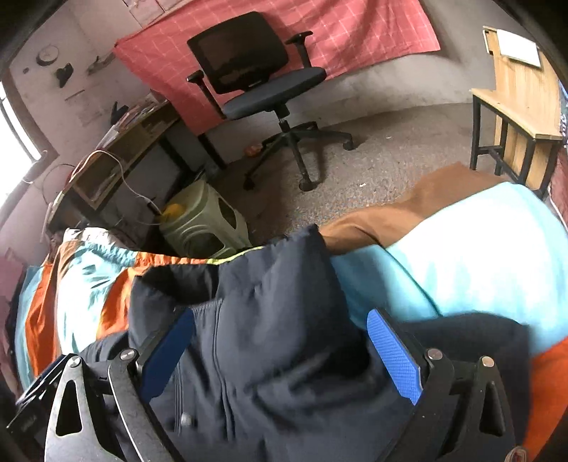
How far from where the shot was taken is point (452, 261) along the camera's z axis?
0.138 m

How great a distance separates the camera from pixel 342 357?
13.0cm

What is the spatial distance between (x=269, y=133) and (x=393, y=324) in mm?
1569

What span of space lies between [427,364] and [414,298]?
10.6 cm

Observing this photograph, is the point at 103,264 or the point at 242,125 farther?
the point at 242,125

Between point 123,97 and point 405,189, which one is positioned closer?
point 405,189

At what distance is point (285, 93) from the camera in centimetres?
72.3

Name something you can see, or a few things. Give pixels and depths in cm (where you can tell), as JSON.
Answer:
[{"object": "desk", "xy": [121, 156], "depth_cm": 68.7}, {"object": "pale green bin", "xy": [206, 224], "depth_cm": 76.1}, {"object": "office chair", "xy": [259, 82]}]

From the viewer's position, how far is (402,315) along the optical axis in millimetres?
150

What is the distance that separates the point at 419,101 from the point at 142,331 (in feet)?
6.123

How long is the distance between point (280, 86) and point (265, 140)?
26.25 inches

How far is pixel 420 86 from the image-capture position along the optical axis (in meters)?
0.991

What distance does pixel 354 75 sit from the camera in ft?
3.416

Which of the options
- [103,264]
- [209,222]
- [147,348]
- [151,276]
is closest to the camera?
[147,348]

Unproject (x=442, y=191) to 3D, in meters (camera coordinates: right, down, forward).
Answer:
(0.162, -0.056, 0.171)

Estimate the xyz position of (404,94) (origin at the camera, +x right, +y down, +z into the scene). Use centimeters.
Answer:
(87.0, -107.1, 107.7)

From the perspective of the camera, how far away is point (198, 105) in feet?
3.702

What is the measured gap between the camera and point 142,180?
117.9cm
